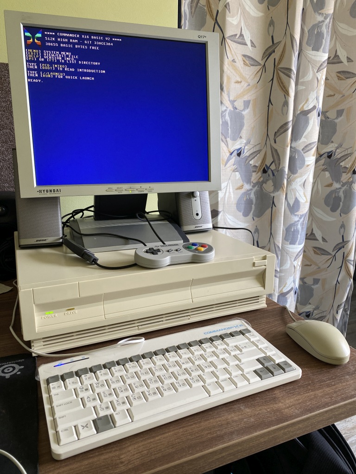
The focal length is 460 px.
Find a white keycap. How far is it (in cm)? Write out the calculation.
Pixel: (167, 403)
Endpoints: (130, 414), (204, 391)
Apparent size = √((204 - 130)² + (414 - 391)²) = 77 px
Physical size ≈ 9.4 cm
Distance from the camera = focal length · physical size / apparent size = 460 · 9.4 / 77 = 56.2 cm
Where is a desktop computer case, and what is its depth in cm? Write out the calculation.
Pixel: (133, 293)
Endpoints: (21, 304), (273, 276)
Apparent size = √((273 - 21)² + (304 - 276)²) = 254 px
Physical size ≈ 38.7 cm
Distance from the camera = focal length · physical size / apparent size = 460 · 38.7 / 254 = 70.1 cm
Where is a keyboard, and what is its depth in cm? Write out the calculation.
Pixel: (154, 383)
Endpoints: (46, 412), (279, 351)
Apparent size = √((279 - 46)² + (412 - 351)²) = 241 px
Physical size ≈ 30.6 cm
Distance from the camera = focal length · physical size / apparent size = 460 · 30.6 / 241 = 58.4 cm
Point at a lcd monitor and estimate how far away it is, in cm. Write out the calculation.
Pixel: (113, 106)
Endpoints: (10, 81), (219, 133)
Apparent size = √((219 - 10)² + (133 - 81)²) = 215 px
Physical size ≈ 36.2 cm
Distance from the camera = focal length · physical size / apparent size = 460 · 36.2 / 215 = 77.5 cm
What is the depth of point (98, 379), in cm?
58.7
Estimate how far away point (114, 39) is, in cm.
76.8
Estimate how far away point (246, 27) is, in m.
1.115
